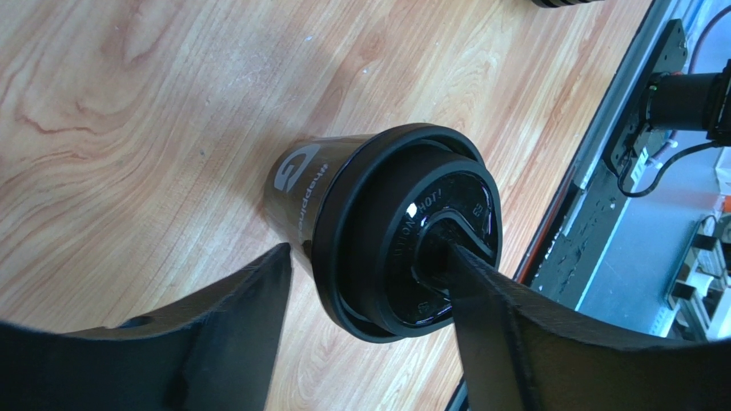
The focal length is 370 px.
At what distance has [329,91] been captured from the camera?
0.711 feet

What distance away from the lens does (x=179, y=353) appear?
6.2 centimetres

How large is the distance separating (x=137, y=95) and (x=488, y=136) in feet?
0.810

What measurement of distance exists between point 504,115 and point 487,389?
263mm

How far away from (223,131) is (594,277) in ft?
1.590

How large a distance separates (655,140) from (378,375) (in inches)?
18.99

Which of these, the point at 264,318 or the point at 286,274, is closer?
the point at 264,318

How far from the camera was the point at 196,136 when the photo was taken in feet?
0.596

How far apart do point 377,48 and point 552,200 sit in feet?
0.868

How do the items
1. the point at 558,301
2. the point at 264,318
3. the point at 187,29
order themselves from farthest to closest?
the point at 558,301
the point at 187,29
the point at 264,318

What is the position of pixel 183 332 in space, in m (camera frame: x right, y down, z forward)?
(-0.033, 0.022, 0.065)

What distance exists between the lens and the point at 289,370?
246 mm

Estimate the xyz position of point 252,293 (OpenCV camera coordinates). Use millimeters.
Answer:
(-32, 23, 99)

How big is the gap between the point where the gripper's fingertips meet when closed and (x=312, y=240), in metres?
0.027

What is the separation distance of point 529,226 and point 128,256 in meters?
0.340

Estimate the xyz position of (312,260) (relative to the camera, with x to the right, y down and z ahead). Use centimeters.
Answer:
(-2.1, 1.8, 13.2)

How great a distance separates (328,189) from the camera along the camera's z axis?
0.131 m

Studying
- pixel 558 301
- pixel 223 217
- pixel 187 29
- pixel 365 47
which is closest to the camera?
pixel 187 29

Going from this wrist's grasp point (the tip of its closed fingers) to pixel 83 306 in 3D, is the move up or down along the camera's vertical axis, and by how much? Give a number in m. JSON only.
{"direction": "down", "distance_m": 0.026}

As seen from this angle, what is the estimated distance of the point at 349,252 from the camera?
4.98 inches

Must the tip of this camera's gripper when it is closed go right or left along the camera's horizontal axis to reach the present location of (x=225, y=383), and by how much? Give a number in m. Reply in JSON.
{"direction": "left", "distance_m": 0.031}

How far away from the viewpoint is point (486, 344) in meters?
0.098

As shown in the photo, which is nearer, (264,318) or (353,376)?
(264,318)

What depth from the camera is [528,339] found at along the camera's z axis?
72 millimetres

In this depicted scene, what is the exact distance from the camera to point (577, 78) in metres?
0.364

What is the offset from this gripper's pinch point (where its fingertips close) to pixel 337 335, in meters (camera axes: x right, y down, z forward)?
(-0.023, 0.071, 0.113)

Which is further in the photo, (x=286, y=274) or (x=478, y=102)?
(x=478, y=102)
